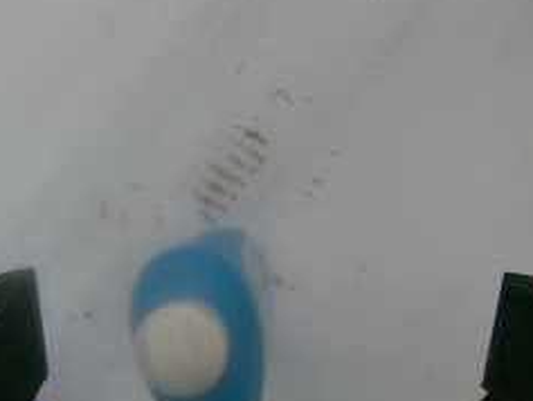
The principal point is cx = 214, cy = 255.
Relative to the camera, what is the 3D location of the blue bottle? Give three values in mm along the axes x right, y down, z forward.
-5, 19, 173
